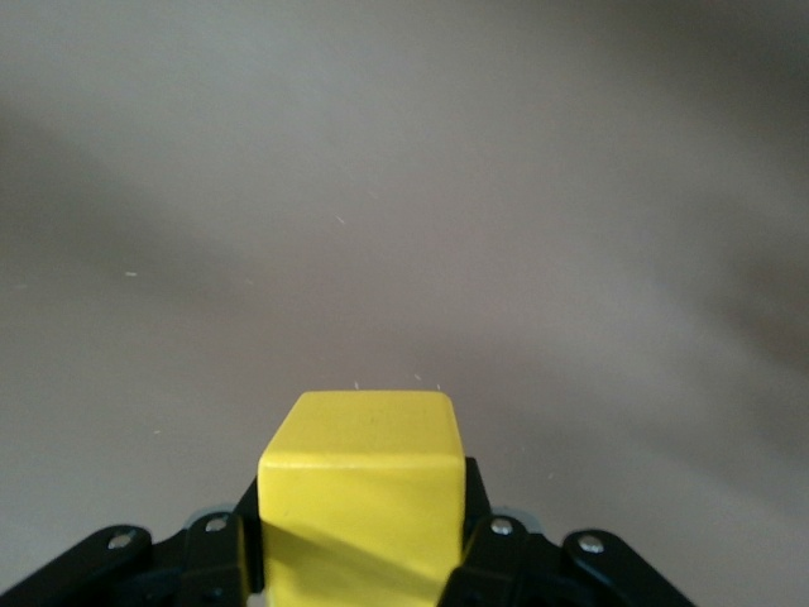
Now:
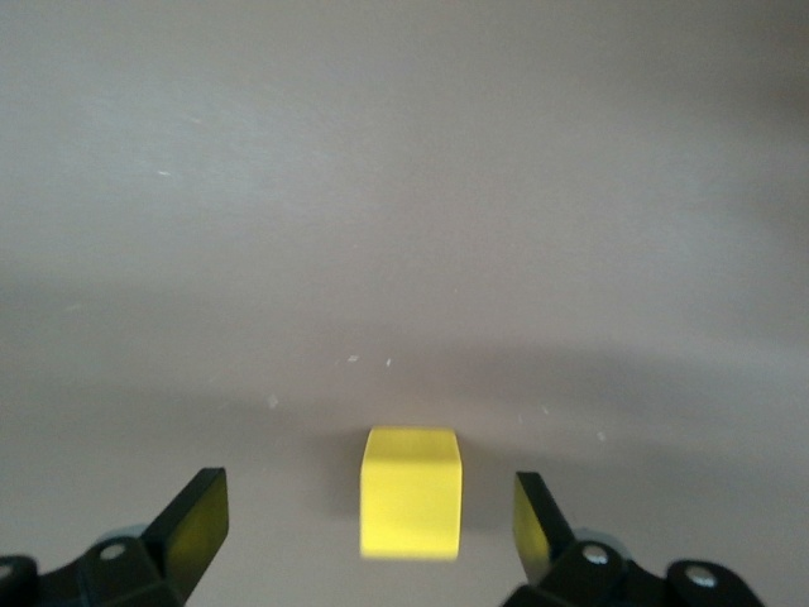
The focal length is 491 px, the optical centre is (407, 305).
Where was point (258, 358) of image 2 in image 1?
[357, 355]
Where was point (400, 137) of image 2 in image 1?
[499, 251]
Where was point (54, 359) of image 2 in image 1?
[222, 310]
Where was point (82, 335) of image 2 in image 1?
[247, 301]
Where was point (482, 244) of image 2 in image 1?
[524, 335]
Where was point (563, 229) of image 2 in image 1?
[577, 343]
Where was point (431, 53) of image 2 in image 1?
[538, 207]
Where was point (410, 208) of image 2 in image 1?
[488, 297]
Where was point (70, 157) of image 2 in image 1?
[281, 186]
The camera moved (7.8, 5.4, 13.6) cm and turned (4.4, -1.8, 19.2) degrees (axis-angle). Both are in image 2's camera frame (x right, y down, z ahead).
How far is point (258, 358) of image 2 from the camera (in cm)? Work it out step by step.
Match in image 1: (357, 355)
Lens distortion: small
Corrected for the turn = (357, 355) rotated by (-4.4, 1.8, -19.2) degrees = (397, 404)
Disparity in x = 397 - 258 = 139 px
Pixels from centre = 397 - 407 = -10 px
Depth = (focal length × move right - pixels from centre × move ahead) / disparity = (491 × 7.8 - (-10) × 13.6) / 139 = (3829.8 - (-136)) / 139 = 3965.8 / 139 = 28.5 cm
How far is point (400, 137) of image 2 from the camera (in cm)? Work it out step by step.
Match in image 1: (499, 251)
Lens distortion: small
Corrected for the turn = (499, 251) rotated by (-4.4, 1.8, -19.2) degrees = (497, 258)
Disparity in y = 258 - 137 = 121 px
Pixels from centre = 258 - 305 = -47 px
Depth = (focal length × move down - pixels from centre × move ahead) / disparity = (491 × 5.4 - (-47) × 13.6) / 121 = (2651.4 - (-639.2)) / 121 = 3290.6 / 121 = 27.2 cm
